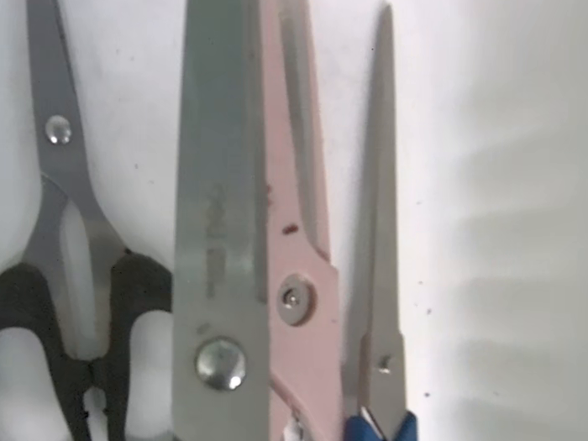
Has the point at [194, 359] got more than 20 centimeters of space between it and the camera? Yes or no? no
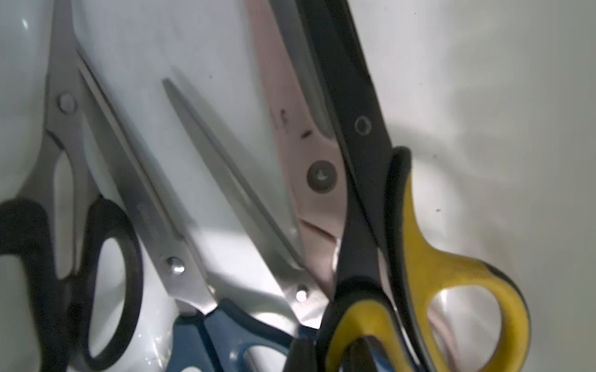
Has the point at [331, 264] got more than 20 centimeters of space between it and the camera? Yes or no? no
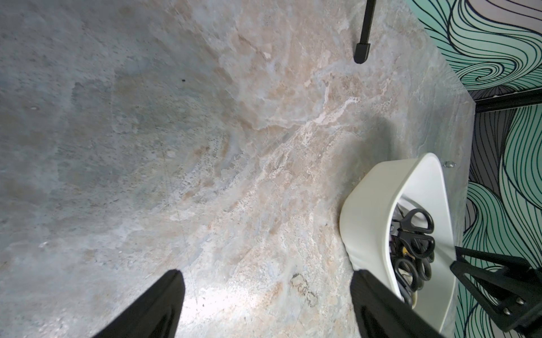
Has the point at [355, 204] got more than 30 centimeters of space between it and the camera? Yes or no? no
